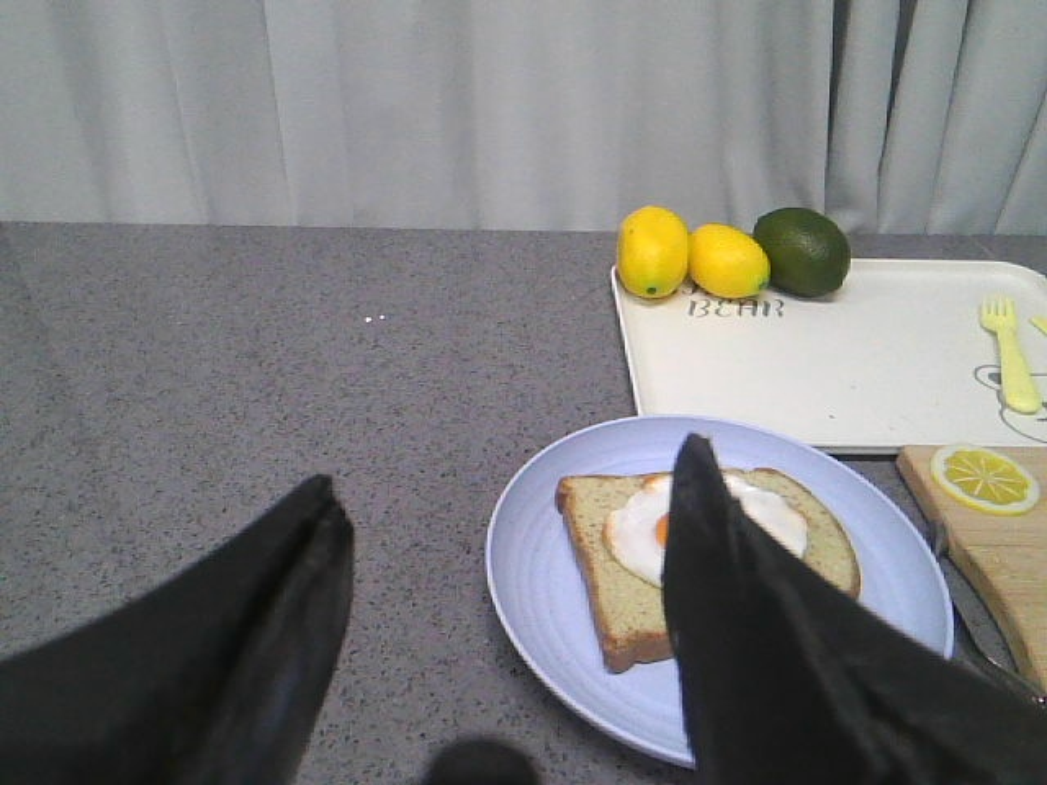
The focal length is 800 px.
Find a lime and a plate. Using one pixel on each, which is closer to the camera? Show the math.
Lime: pixel (808, 249), depth: about 65.9 cm
Plate: pixel (535, 584), depth: about 41.5 cm
Compare the depths: 41.5 < 65.9
Closer to the camera: plate
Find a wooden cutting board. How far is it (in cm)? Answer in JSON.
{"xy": [998, 551], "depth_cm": 42.8}
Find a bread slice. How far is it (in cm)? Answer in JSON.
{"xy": [624, 601], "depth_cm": 38.6}
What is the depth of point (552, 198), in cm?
79.6
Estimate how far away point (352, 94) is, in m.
0.728
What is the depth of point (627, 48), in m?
0.716
